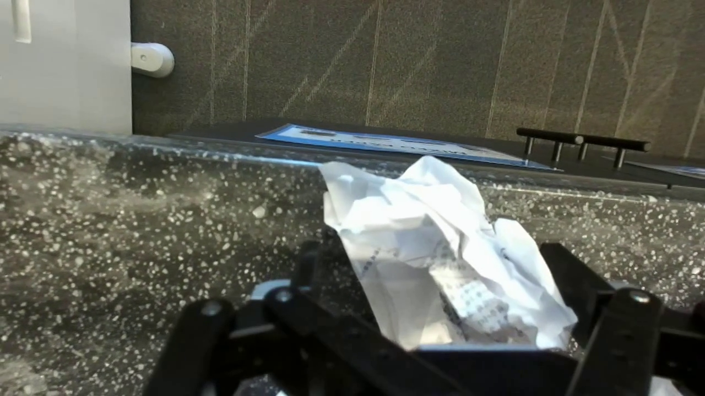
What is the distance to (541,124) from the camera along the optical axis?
40.97 inches

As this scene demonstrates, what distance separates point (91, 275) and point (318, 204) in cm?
11.0

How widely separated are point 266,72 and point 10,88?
1.669 ft

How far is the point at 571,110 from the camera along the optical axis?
1.034 metres

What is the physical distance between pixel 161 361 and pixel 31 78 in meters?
0.754

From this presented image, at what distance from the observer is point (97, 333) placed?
19.1cm

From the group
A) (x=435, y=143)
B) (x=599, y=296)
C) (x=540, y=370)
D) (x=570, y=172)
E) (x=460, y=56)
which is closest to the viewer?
(x=540, y=370)

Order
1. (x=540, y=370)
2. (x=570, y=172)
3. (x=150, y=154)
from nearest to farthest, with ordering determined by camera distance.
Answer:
(x=540, y=370) < (x=150, y=154) < (x=570, y=172)

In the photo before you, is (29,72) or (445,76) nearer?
(29,72)

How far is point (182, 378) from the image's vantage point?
0.083m

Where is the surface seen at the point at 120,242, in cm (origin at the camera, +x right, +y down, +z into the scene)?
(-10.5, 1.9, 18.2)

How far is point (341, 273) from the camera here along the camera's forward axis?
189 mm

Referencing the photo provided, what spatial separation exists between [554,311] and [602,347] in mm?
53

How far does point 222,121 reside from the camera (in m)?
1.007

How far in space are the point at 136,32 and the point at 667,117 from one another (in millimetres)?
1337

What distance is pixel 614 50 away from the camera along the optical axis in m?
1.001

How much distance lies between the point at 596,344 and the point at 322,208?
0.118 m

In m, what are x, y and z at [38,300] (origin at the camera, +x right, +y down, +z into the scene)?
(-0.146, 0.046, 0.187)

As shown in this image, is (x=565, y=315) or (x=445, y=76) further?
(x=445, y=76)

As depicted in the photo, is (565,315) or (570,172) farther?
(570,172)

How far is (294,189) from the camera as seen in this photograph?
179 mm

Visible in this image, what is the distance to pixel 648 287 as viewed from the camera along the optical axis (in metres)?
0.195

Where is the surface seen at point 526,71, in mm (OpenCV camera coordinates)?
(431, -321, 1007)
